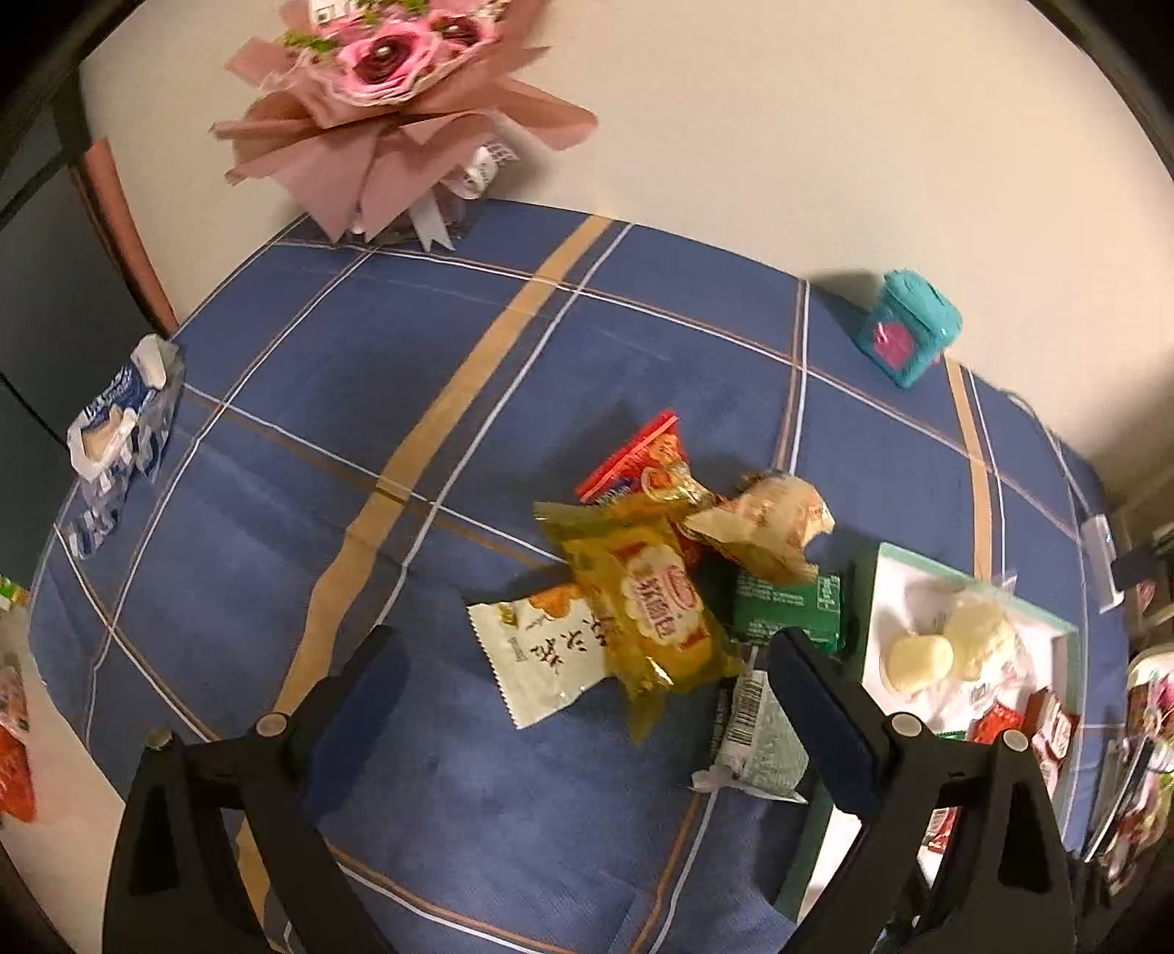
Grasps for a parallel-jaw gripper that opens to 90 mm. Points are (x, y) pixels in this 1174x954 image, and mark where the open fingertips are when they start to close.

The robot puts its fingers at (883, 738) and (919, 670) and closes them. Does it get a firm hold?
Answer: No

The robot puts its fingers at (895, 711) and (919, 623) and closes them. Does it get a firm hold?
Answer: Yes

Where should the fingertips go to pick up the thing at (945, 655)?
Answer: [[888, 707], [929, 630]]

